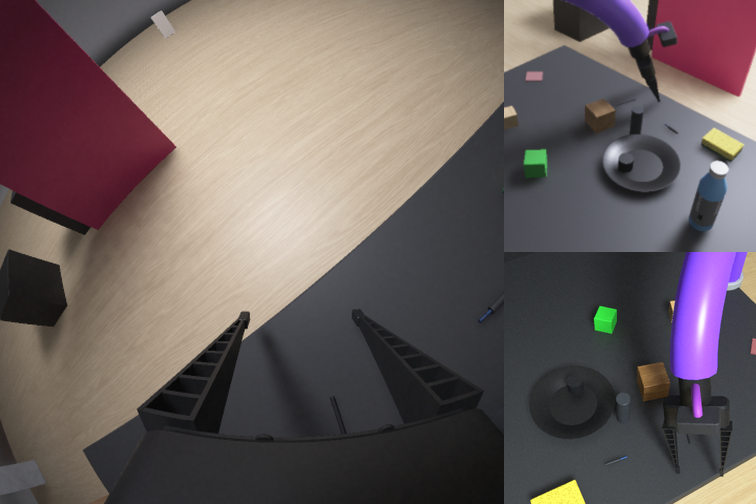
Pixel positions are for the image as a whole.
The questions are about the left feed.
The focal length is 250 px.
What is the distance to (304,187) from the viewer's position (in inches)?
35.22

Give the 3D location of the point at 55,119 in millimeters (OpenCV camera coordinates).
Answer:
(-813, -522, 695)

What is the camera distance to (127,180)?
1.17 m

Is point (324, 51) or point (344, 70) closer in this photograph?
point (344, 70)

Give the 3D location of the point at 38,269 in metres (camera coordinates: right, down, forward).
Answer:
(-1.352, 0.105, 1.177)

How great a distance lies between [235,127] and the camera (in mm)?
1099

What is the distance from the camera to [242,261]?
2.964 feet

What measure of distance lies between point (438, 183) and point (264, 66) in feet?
4.74

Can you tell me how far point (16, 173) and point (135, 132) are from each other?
0.60m

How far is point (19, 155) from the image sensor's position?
67.7 centimetres

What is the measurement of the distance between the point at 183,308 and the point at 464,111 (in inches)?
60.10

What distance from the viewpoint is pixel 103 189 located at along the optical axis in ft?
3.65

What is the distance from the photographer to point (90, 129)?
0.84 metres

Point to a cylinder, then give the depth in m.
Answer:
[503,419], 0.078 m

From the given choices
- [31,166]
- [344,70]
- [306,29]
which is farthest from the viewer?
[306,29]

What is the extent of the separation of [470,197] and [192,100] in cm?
154.0

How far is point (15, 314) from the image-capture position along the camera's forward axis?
0.97 m
